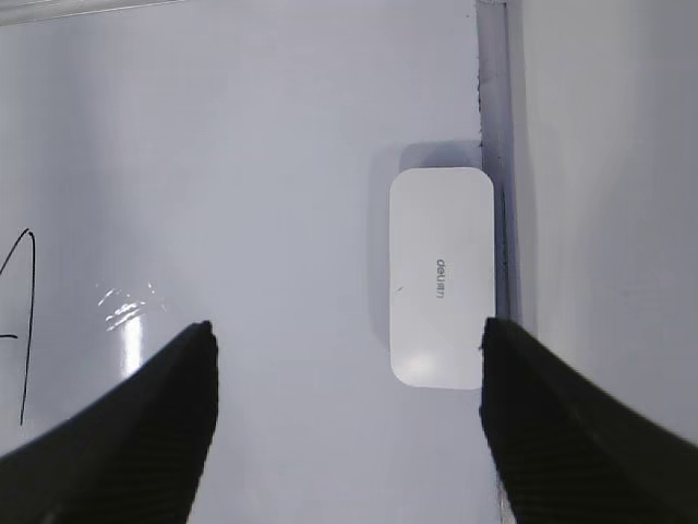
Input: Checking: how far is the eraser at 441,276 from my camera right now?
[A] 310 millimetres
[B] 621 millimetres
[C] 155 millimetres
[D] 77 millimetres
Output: [A]
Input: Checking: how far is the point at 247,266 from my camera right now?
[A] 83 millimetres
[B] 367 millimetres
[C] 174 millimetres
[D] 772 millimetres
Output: [B]
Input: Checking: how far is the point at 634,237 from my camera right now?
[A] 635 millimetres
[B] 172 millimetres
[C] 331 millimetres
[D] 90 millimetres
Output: [C]
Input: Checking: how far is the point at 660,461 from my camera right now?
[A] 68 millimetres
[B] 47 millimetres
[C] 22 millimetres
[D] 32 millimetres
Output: [A]
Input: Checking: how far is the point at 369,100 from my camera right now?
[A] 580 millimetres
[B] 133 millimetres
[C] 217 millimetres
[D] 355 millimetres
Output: [D]
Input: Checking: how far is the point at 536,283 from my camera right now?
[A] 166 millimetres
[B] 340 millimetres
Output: [B]
